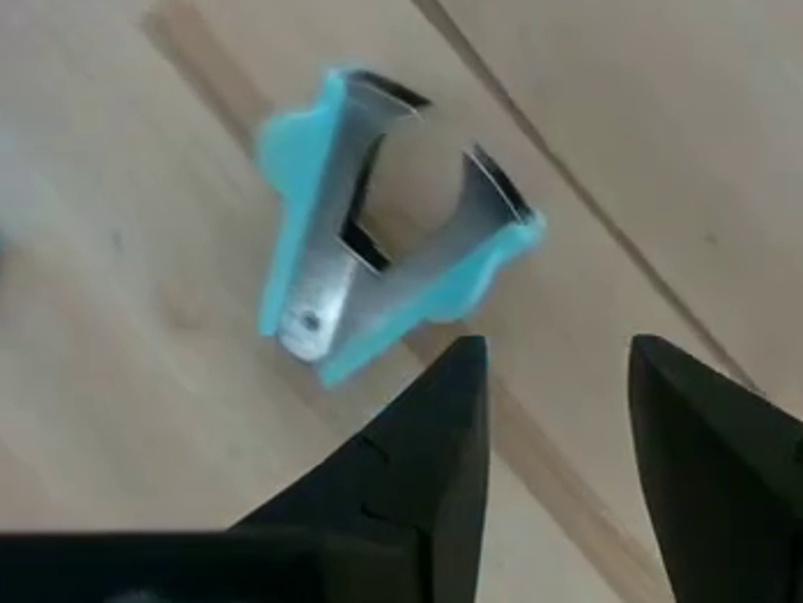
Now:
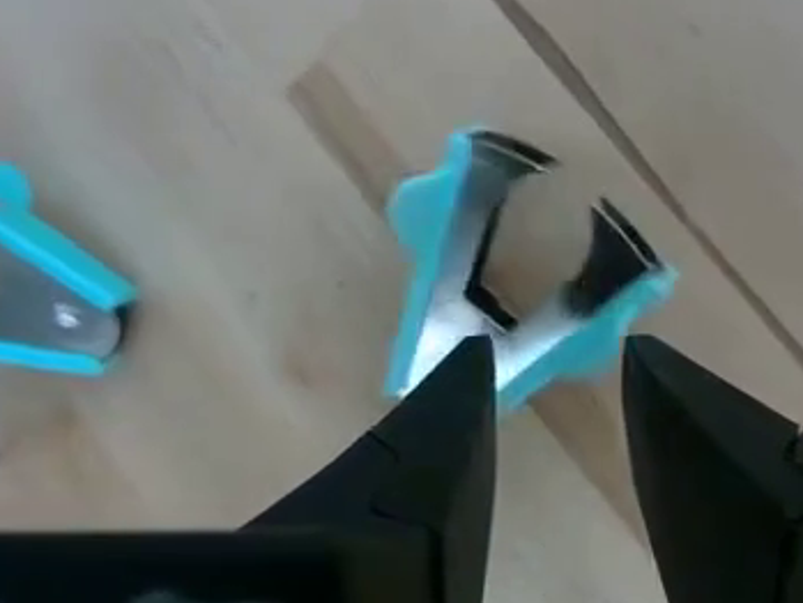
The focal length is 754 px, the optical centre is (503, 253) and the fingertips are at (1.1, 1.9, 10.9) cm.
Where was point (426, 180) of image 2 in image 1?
[299, 119]
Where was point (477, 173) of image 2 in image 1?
[352, 114]
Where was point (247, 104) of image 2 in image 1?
[101, 37]
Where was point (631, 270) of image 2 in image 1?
[501, 217]
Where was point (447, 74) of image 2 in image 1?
[310, 8]
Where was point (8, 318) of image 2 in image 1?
out of view
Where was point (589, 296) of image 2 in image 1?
[461, 240]
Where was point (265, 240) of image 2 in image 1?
[126, 180]
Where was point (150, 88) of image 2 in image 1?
out of view
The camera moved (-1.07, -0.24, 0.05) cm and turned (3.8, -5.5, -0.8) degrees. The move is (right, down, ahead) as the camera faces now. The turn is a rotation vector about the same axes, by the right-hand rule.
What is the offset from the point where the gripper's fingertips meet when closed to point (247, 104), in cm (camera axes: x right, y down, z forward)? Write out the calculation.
Same point in image 1: (101, 37)
Lens distortion: small
With the camera's turn undone = (101, 37) rotated by (-3.8, 5.5, 0.8) degrees = (198, 94)
Disparity in x = 198 - 247 = -49 px
Pixels from centre = 198 - 503 = -305 px
Depth = (focal length × move right - pixels from centre × move ahead) / disparity = (754 × (-1.07) - (-305) × 0.05) / (-49) = (-806.78 - (-15.25)) / (-49) = -791.53 / (-49) = 16.2 cm
Right of the camera = (x - centre x) × depth / focal length = (247 - 503) × 16.2 / 754 = -5.5 cm
Down from the camera = (y - centre y) × depth / focal length = (104 - 253) × 16.2 / 754 = -3.2 cm
From the fingertips = (right, down, depth) - fingertips = (-5.5, -3.2, 16.2) - (1.1, 1.9, 10.9) = (-6.6, -5.1, 5.3) cm
Is that point where the fingertips would close? no
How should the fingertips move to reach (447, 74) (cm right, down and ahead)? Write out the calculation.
Same point in image 1: (310, 8)
Lens distortion: small
With the camera's turn undone = (310, 8) rotated by (-3.8, 5.5, 0.8) degrees = (391, 64)
Disparity in x = 391 - 447 = -56 px
Pixels from centre = 391 - 503 = -112 px
Depth = (focal length × move right - pixels from centre × move ahead) / disparity = (754 × (-1.07) - (-112) × 0.05) / (-56) = (-806.78 - (-5.6)) / (-56) = -801.18 / (-56) = 14.3 cm
Right of the camera = (x - centre x) × depth / focal length = (447 - 503) × 14.3 / 754 = -1.1 cm
Down from the camera = (y - centre y) × depth / focal length = (74 - 253) × 14.3 / 754 = -3.4 cm
From the fingertips = (right, down, depth) - fingertips = (-1.1, -3.4, 14.3) - (1.1, 1.9, 10.9) = (-2.2, -5.3, 3.4) cm
Is that point where the fingertips would close? no
